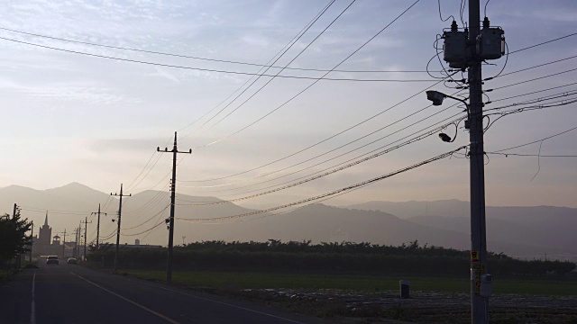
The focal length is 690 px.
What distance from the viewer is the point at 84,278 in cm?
6575

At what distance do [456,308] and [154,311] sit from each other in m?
16.1

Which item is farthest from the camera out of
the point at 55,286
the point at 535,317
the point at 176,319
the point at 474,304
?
the point at 55,286

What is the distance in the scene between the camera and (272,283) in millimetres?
68875

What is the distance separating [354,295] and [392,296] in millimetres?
2702

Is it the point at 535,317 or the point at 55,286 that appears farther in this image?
the point at 55,286

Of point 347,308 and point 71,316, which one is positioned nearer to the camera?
point 71,316

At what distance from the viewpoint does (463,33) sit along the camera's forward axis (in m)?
22.7

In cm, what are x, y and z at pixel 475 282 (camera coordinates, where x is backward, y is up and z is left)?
(-2141, -374, -582)

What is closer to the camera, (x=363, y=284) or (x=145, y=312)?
(x=145, y=312)

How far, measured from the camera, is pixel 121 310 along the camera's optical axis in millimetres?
28359

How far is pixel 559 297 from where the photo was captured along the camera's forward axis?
5275 centimetres

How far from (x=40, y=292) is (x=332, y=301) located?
700 inches

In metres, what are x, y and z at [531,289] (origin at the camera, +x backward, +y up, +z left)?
(-71.44, -13.24, -25.21)

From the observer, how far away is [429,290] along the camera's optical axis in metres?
62.4

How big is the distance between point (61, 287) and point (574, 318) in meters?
33.2

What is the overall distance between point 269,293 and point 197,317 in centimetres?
2129

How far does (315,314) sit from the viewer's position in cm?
3095

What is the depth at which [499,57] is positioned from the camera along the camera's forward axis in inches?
874

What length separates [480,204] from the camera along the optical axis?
21.6m

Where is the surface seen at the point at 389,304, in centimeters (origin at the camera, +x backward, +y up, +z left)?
(-3809, -791, -561)

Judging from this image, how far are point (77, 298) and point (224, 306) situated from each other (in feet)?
27.3

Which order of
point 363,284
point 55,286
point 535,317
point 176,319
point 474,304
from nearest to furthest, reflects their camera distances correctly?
point 474,304 < point 176,319 < point 535,317 < point 55,286 < point 363,284
